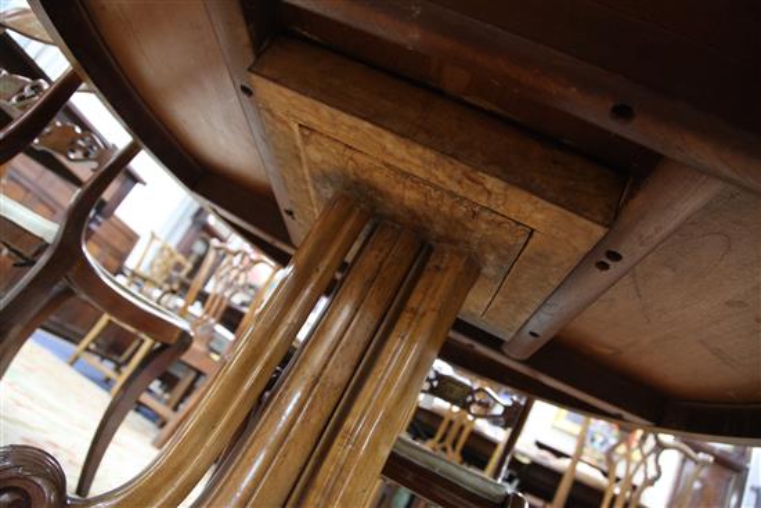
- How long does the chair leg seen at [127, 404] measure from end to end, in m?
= 0.4
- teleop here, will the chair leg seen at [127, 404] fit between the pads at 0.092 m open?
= yep
